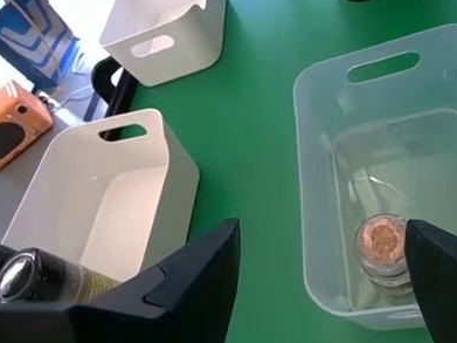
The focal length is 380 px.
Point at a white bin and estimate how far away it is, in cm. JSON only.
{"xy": [104, 210], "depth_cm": 41.9}
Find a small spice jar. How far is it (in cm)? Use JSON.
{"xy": [380, 237], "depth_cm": 23.3}
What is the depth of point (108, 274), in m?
0.368
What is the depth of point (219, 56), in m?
0.501
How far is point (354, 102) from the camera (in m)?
0.333
